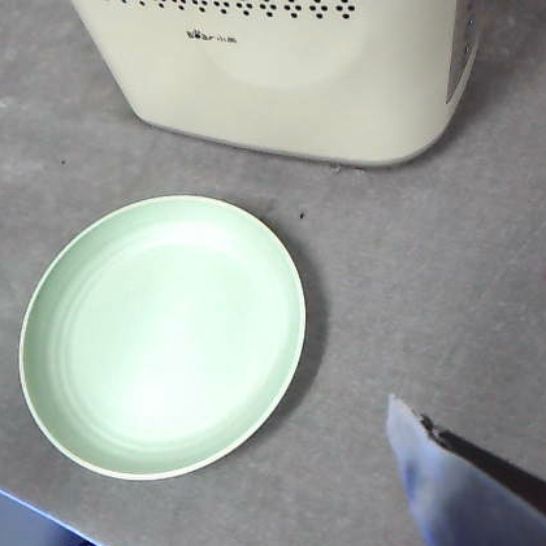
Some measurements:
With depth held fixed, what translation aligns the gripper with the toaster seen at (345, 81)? right by 8.4 cm / up by 7.3 cm
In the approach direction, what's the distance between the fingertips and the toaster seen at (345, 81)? about 23.4 cm
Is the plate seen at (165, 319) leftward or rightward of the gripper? left
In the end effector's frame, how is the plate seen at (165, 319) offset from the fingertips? left by 2.0 cm / down by 7.9 cm / forward by 25.8 cm
